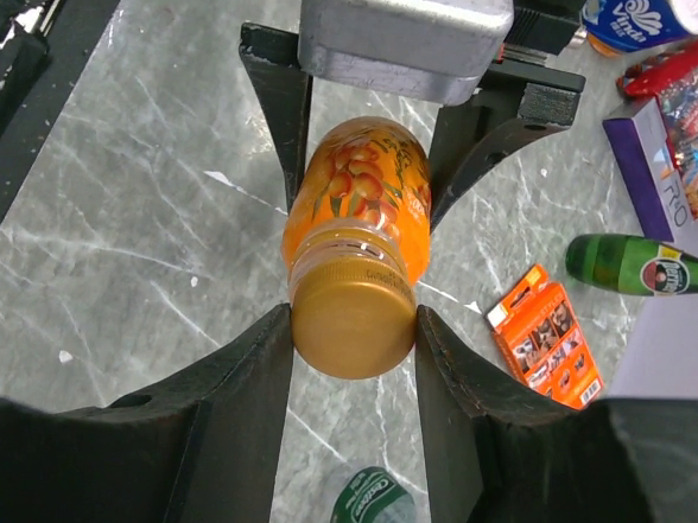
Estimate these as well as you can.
Query: am i right that the surface at (414, 433) is further from camera than the surface at (262, 506)
Result: Yes
Query: Tell me if the surface at (265, 324) is nearer to the camera than 30 centimeters.
Result: Yes
Query: I'd like to know the distance between the surface at (262, 506) and the surface at (68, 233). A rough figure will do.
Result: 32 centimeters
Query: Please report the distance between the lens and the surface at (86, 159). A rough figure will do.
Result: Roughly 35 centimeters from the viewpoint.
Query: What is the Euclidean distance between the surface at (86, 159) and the surface at (87, 97)? A rough figure will do.
Result: Around 4 centimeters, point to point.
